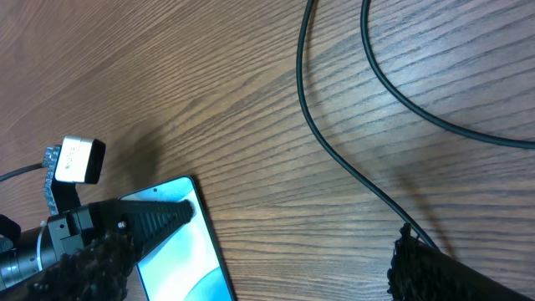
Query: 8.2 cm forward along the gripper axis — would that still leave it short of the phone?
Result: Yes.
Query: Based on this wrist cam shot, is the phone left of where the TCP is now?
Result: Yes.
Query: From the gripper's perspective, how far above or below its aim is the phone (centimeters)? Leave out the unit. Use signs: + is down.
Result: 17.7
